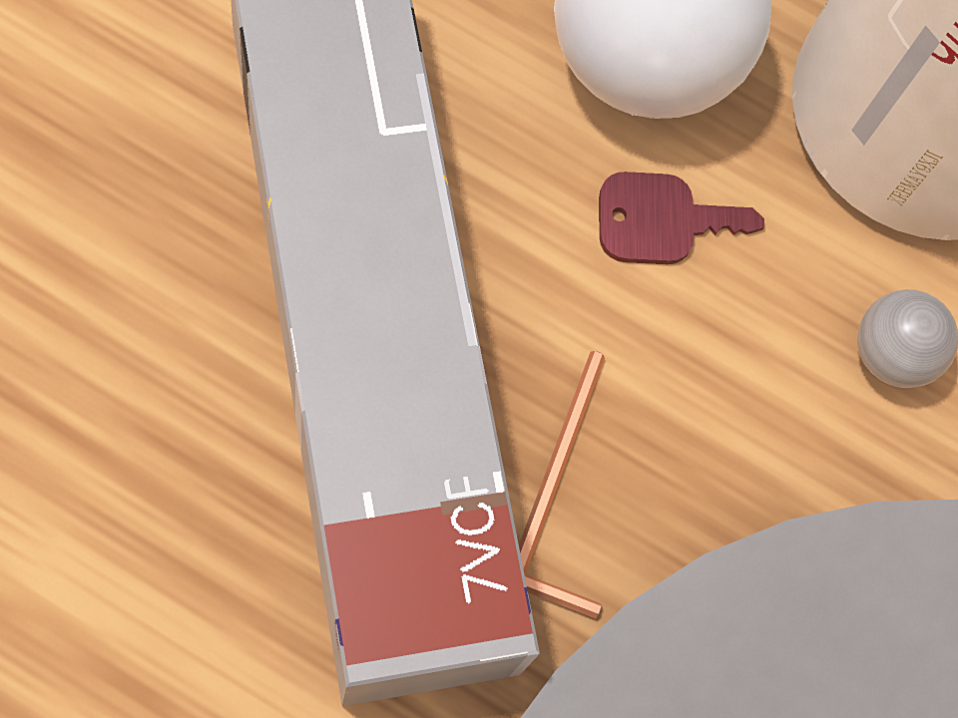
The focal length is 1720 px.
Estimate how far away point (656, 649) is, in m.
0.411
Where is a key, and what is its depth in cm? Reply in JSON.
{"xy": [661, 218], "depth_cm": 46.0}
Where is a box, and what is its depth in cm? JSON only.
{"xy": [381, 351], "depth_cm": 40.4}
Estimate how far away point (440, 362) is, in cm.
40.5
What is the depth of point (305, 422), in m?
0.397
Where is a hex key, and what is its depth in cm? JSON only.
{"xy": [550, 492], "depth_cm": 43.3}
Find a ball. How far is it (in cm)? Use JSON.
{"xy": [907, 338], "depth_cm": 43.4}
